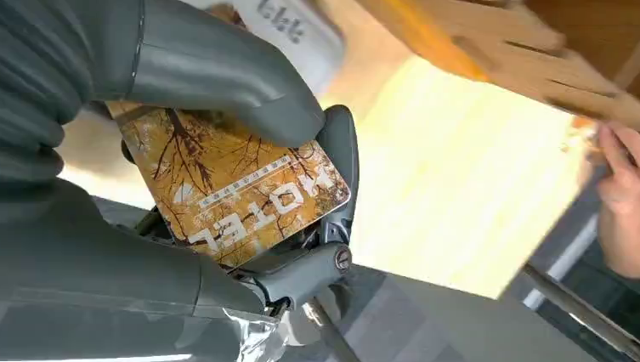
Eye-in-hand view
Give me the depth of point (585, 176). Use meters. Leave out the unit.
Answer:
0.477
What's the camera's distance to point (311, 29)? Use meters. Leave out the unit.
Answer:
0.228
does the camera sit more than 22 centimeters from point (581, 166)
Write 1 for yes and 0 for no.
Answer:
1
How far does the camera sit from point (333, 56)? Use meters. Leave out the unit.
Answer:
0.242
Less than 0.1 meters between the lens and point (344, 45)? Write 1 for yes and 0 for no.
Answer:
0
